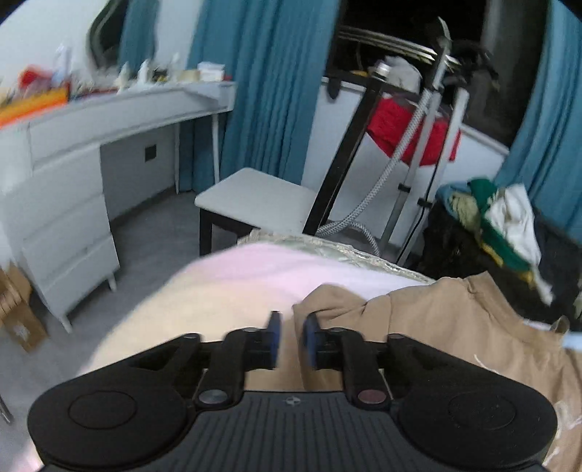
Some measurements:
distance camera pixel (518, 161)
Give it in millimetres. 960
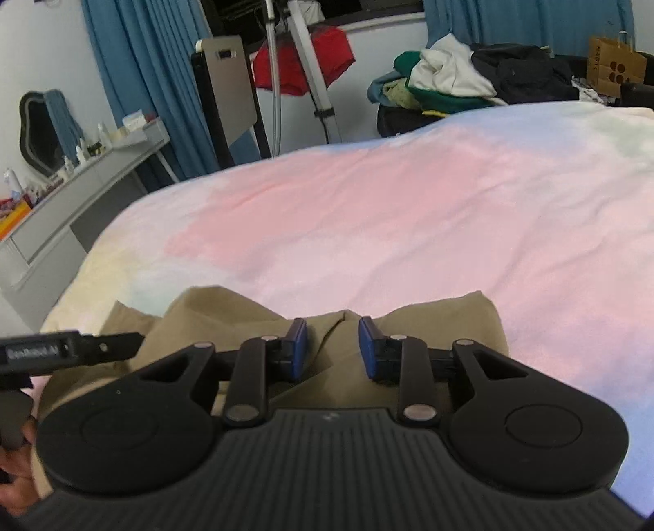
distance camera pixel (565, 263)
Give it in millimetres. 167
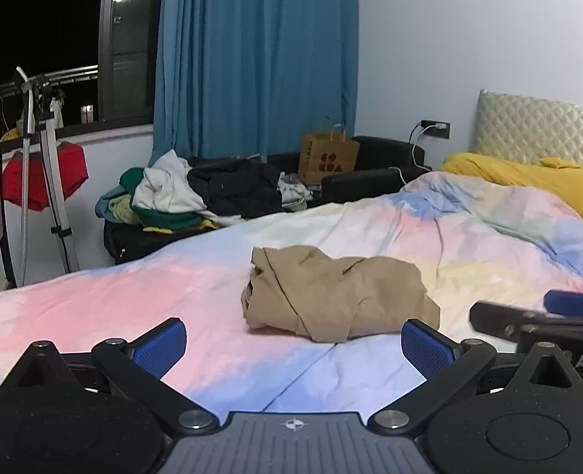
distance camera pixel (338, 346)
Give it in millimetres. 435
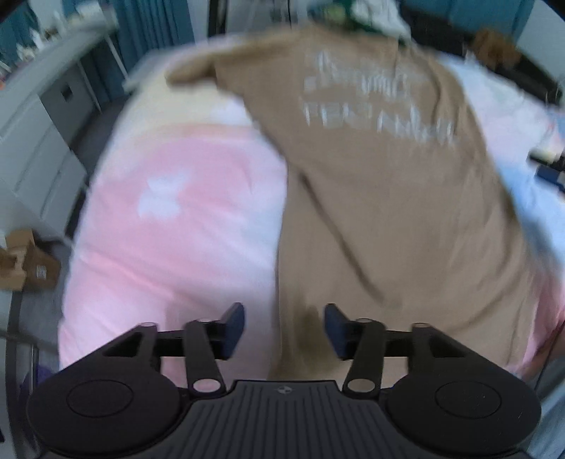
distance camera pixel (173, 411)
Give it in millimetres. 49
